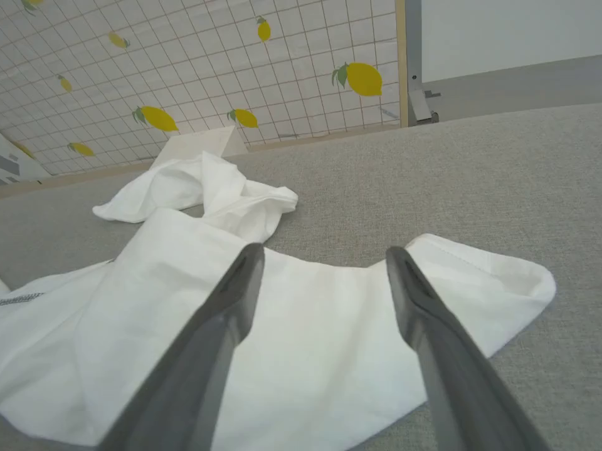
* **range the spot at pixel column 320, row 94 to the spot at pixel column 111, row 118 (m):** 0.619
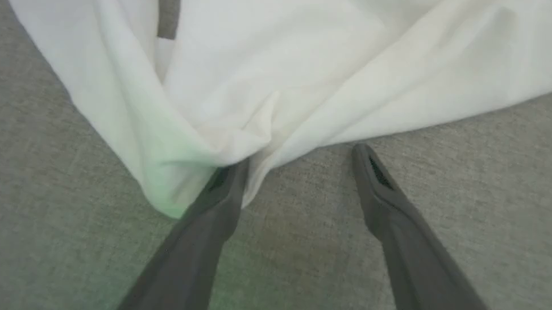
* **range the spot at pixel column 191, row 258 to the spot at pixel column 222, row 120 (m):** 0.055
